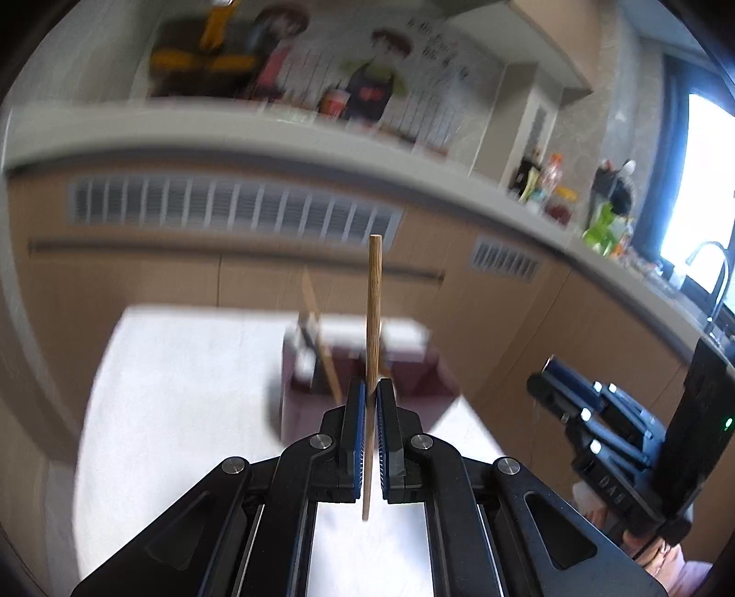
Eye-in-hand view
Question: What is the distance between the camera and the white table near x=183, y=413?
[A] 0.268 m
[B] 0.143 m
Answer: [A]

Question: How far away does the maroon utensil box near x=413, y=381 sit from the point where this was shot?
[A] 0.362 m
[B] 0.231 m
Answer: [A]

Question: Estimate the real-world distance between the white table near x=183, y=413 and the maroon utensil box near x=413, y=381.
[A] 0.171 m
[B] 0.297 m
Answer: [B]

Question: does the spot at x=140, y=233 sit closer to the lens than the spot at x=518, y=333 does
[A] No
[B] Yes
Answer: [B]

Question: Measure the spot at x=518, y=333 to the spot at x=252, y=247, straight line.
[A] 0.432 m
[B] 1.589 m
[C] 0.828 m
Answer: [C]

